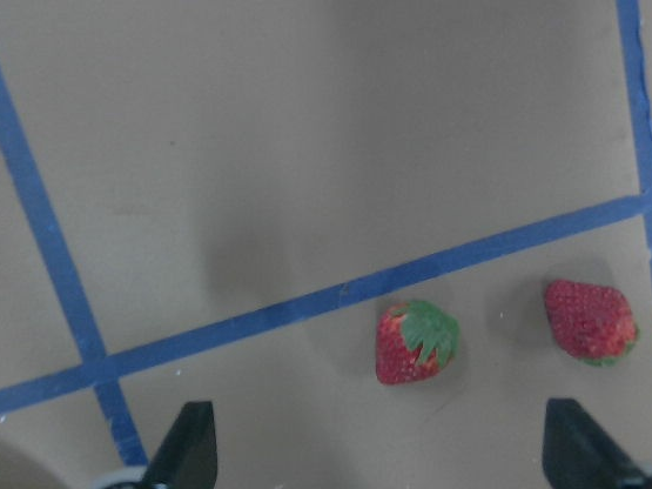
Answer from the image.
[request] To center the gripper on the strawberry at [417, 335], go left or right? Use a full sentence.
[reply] To bring the tool in line with the strawberry at [417, 335], nudge it right.
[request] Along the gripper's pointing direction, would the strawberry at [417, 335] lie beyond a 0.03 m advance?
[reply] yes
